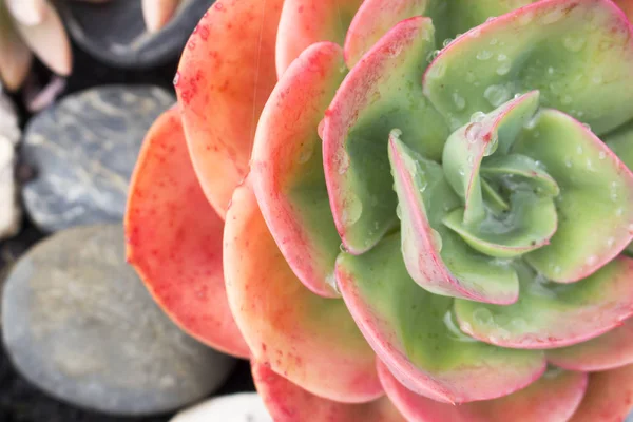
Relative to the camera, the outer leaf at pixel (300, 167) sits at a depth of 22cm.
